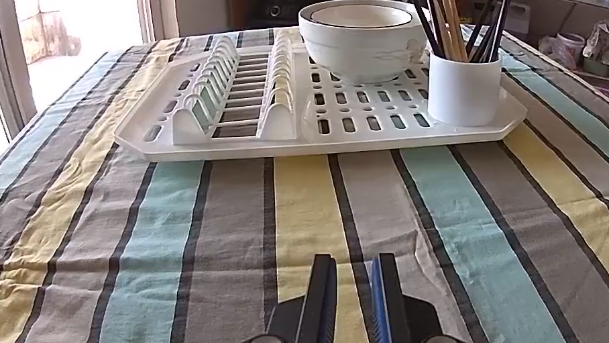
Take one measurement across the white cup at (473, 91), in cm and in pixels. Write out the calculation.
Real size ≈ 6.5 cm
Endpoints: (428, 89), (499, 93)
Apparent size = √((499 − 428)² + (93 − 89)²) = 71 px
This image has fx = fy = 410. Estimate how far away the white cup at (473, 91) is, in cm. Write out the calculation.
Depth = focal length × real size / apparent size = 410 × 6.5 / 71 = 37.5 cm
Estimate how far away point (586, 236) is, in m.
0.259
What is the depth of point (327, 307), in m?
0.099
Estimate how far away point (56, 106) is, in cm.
43.9
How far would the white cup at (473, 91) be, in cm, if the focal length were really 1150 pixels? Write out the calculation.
Depth = focal length × real size / apparent size = 1150 × 6.5 / 71 = 105.3 cm
